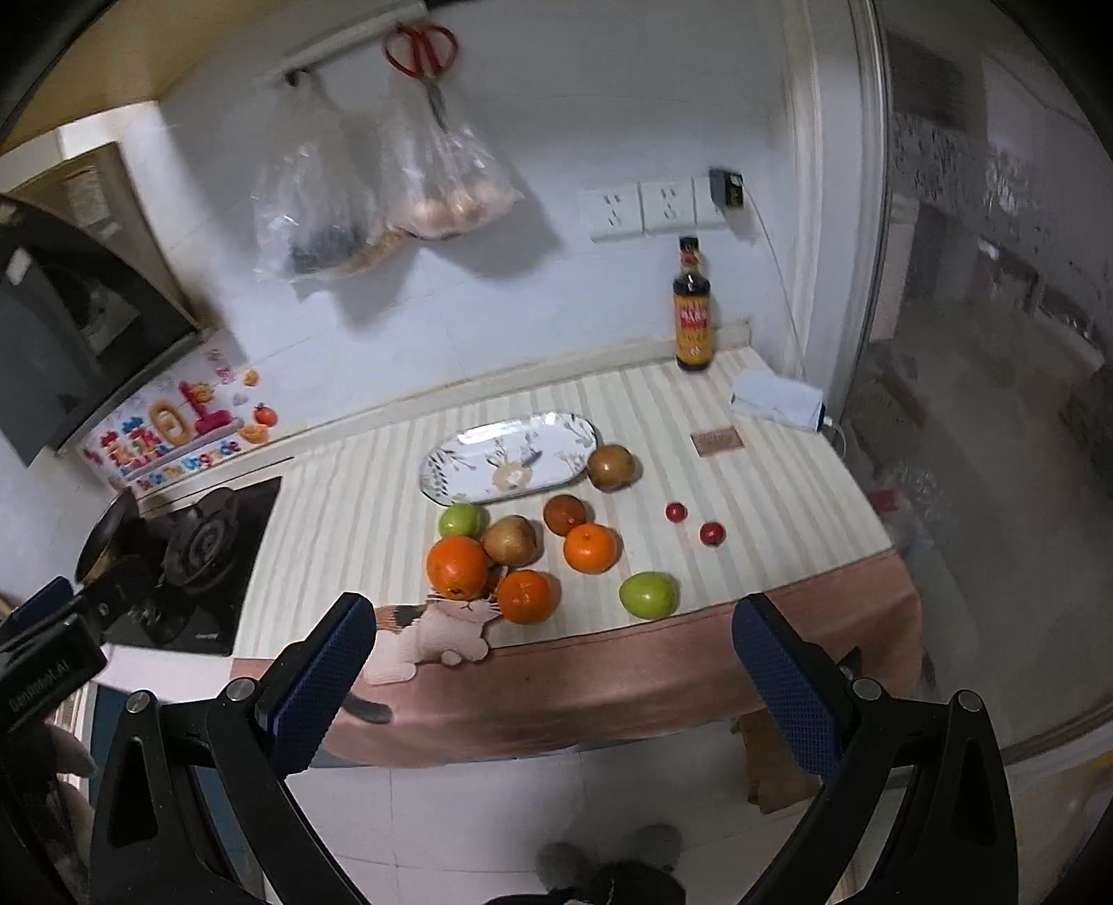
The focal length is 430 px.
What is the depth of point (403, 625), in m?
0.501
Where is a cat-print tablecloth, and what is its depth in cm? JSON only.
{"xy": [625, 668], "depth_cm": 41.9}
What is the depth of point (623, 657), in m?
0.429
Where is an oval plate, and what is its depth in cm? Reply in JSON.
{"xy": [451, 452], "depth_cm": 67.9}
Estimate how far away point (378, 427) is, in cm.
78.9
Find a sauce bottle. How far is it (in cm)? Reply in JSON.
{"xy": [694, 312], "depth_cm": 62.5}
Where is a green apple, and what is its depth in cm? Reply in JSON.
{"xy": [648, 594], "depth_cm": 43.5}
